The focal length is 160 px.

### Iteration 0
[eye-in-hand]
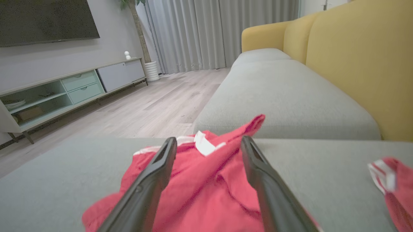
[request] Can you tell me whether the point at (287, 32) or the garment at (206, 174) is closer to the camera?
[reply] It looks like the garment at (206, 174) is nearer.
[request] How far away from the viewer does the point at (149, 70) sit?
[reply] It's about 3.04 meters away.
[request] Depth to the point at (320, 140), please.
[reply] The depth is 0.32 meters.

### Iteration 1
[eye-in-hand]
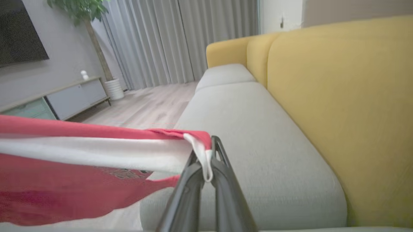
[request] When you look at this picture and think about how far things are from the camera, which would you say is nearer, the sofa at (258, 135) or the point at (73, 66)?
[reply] The closer one is the sofa at (258, 135).
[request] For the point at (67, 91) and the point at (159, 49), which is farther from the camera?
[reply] The point at (159, 49) is deeper.
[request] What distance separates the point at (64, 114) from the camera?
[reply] That's 1.87 meters.
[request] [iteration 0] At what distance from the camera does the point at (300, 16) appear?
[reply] 2.51 meters from the camera.
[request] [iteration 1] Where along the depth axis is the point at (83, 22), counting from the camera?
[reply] It's 2.53 meters away.

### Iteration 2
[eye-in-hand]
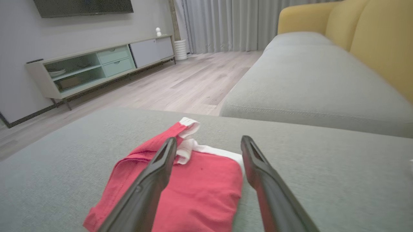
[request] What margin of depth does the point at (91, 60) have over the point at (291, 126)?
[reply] Depth difference is 1.46 meters.
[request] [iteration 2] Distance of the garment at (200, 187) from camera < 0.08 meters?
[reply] no
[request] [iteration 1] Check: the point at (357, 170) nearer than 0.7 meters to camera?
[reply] yes
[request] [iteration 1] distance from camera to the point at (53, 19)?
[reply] Its depth is about 2.07 meters.
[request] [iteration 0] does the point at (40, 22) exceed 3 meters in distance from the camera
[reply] no
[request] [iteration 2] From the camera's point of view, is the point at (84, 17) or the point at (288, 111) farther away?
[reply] I'd go with the point at (84, 17).
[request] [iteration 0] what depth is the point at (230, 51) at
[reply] 3.21 meters, roughly.
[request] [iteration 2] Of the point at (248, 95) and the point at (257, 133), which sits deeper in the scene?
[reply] Looks like the point at (248, 95).
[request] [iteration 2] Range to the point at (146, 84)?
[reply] Roughly 2.02 meters.
